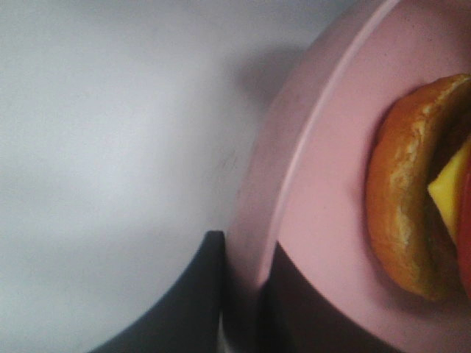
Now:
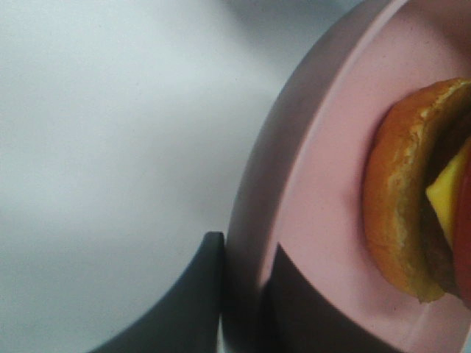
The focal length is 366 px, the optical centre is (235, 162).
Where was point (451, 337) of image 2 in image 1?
out of view
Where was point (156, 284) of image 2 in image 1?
out of view
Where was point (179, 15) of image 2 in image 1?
out of view
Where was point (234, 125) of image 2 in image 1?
out of view
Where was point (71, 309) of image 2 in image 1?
out of view
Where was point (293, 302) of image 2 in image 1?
on the gripper
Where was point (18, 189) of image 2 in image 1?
out of view
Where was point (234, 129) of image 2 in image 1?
out of view
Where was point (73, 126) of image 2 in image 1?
out of view
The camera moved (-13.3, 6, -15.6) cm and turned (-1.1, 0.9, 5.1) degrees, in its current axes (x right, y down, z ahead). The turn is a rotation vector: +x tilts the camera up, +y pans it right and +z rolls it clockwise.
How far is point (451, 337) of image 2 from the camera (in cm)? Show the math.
In image 1: out of view, so can't triangulate
Depth ≈ 17.8 cm
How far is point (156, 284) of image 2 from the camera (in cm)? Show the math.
In image 1: out of view, so can't triangulate
Depth ≈ 26.4 cm
